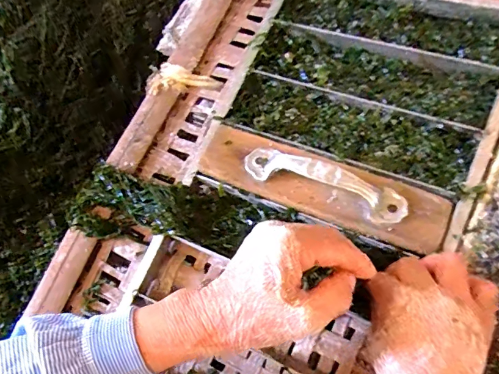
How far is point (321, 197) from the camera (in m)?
0.346
